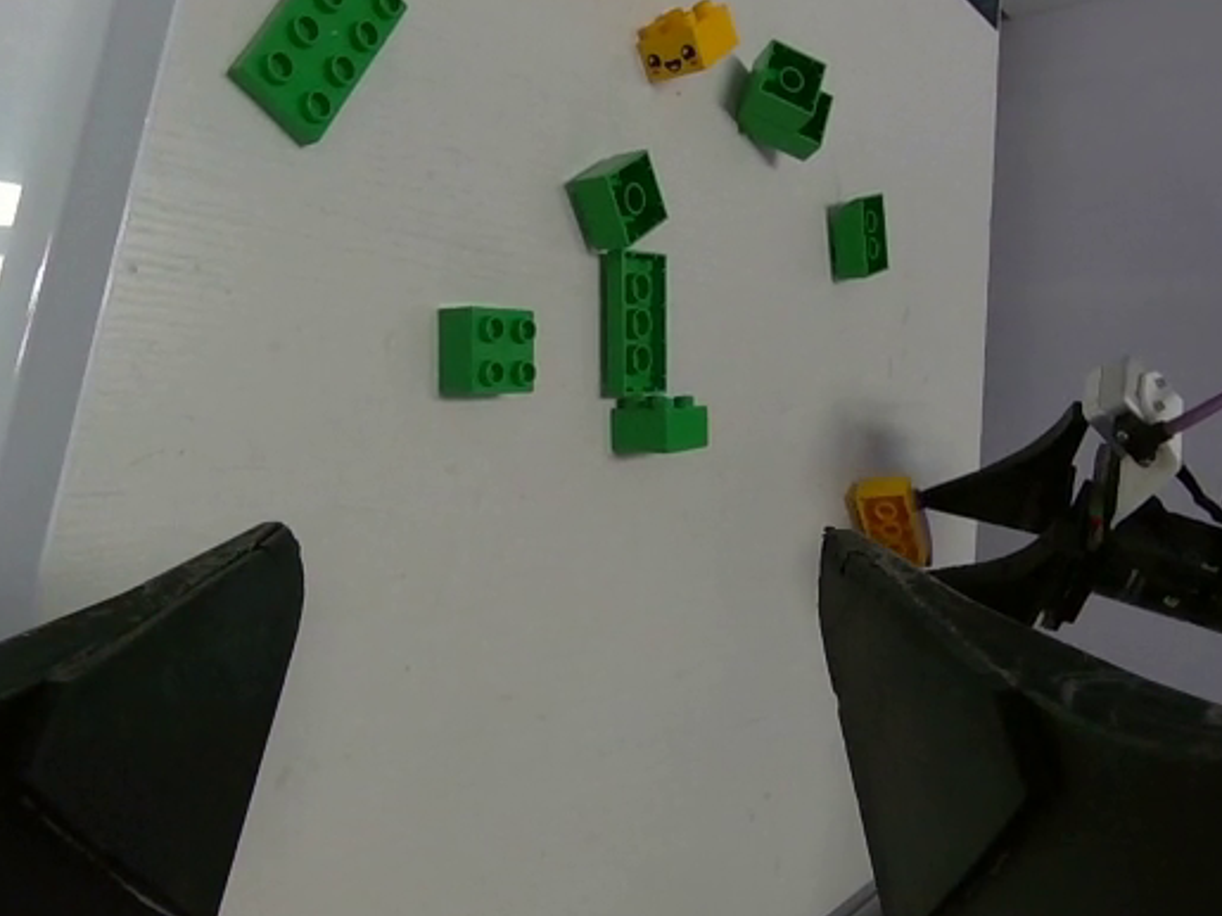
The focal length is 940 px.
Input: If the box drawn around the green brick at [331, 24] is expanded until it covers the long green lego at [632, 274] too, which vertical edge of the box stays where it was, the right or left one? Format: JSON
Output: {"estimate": "left"}
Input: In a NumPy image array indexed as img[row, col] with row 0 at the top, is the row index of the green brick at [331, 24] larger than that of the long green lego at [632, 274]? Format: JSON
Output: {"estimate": "no"}
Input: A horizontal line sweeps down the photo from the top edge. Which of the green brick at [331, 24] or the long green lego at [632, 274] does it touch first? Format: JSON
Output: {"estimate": "the green brick"}
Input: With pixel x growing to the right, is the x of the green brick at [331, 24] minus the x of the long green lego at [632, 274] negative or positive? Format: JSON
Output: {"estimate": "negative"}
